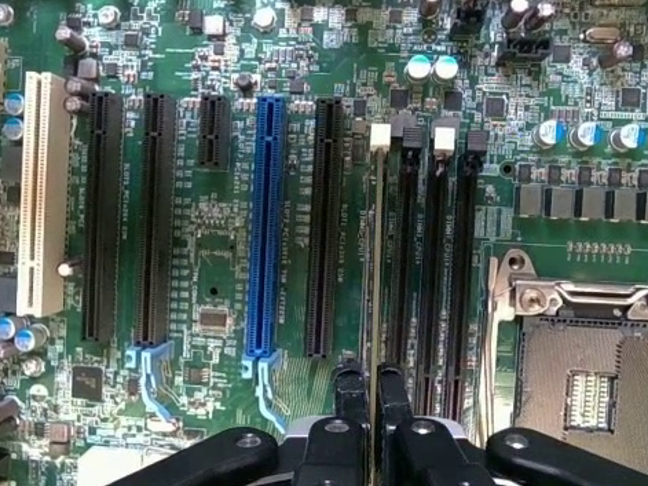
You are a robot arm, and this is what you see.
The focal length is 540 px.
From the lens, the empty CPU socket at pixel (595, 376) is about 187 millimeters away.
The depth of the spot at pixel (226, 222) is 197 millimeters.
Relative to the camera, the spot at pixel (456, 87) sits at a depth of 189 millimeters.
